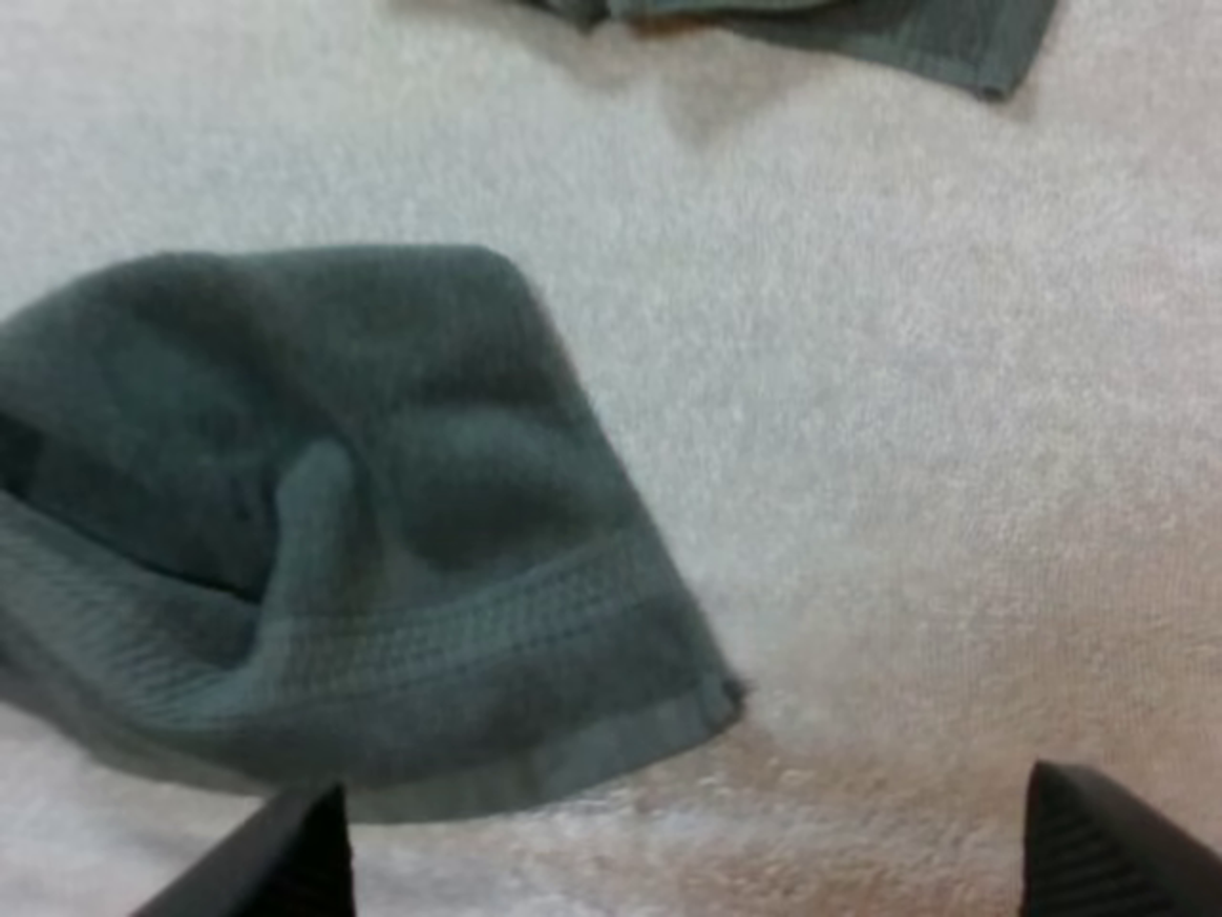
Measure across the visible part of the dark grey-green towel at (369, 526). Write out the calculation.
True size ~ 18.4 cm
Edge pixels: (369, 249), (369, 786)
Size in pixels = 786 - 249 = 537 px
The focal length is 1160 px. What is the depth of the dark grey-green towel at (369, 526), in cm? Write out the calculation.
Distance from the camera = focal length * true size / size in pixels = 1160 * 18.4 / 537 = 39.7 cm
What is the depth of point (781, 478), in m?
0.40
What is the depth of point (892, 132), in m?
0.43
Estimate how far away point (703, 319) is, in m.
0.42
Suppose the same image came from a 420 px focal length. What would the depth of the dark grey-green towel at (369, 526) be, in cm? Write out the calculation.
Distance from the camera = focal length * true size / size in pixels = 420 * 18.4 / 537 = 14.4 cm
